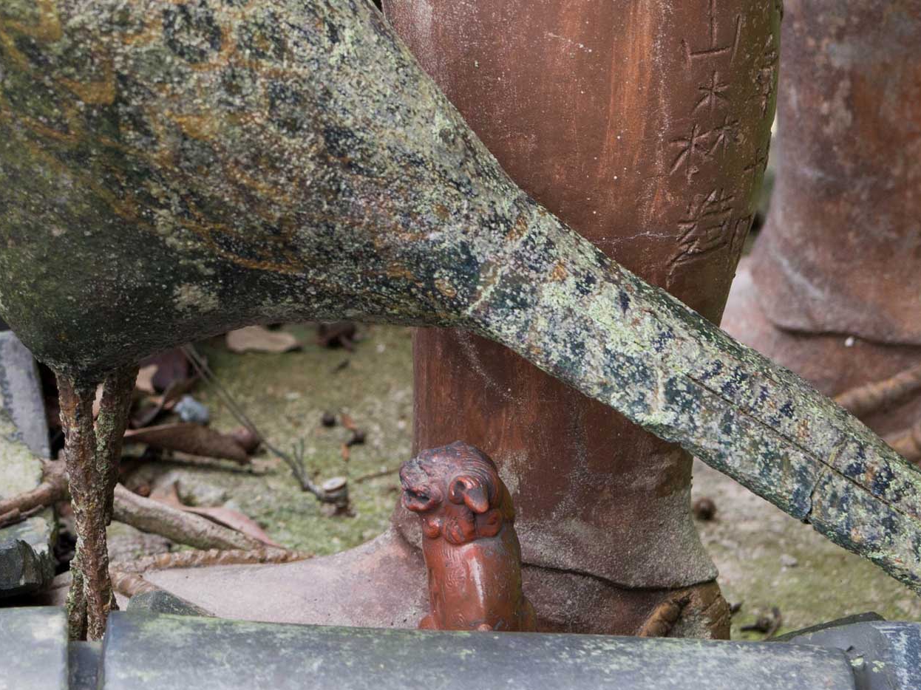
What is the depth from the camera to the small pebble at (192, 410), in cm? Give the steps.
Edge pixels: (173, 410), (209, 410)
True size parallel to the image plane: about 7.4 cm
Size in pixels = 209 - 173 = 36 px
Focal length: about 1210 px
Depth = focal length * true size / size in pixels = 1210 * 7.4 / 36 = 248.7 cm
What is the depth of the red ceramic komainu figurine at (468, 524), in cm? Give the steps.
Edge pixels: (454, 443), (483, 631)
True size parallel to the image plane: about 18.8 cm
Size in pixels = sqrt((483 - 454)^2 + (631 - 443)^2) = 190 px
Depth = focal length * true size / size in pixels = 1210 * 18.8 / 190 = 119.7 cm
